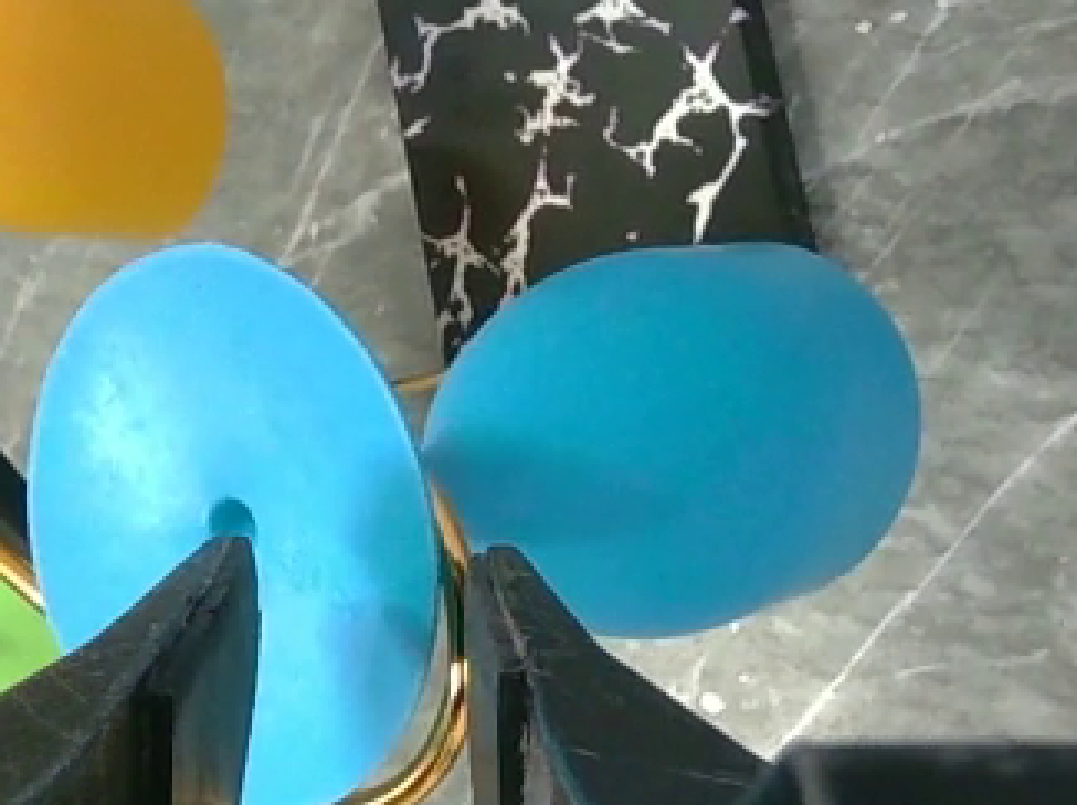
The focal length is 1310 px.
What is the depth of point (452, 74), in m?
0.48
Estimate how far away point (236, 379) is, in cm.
16.5
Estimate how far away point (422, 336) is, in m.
0.51
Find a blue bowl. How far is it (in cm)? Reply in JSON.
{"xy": [684, 435], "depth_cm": 21.4}
